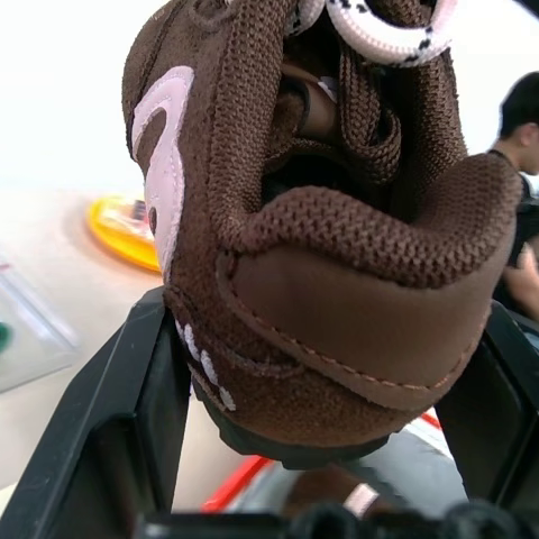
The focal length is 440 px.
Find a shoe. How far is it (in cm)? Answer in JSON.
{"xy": [332, 235], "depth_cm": 5.3}
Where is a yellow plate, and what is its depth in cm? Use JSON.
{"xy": [133, 246], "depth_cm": 49.1}
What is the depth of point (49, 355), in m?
0.330
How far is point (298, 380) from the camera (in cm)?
6.2
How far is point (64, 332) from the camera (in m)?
0.353
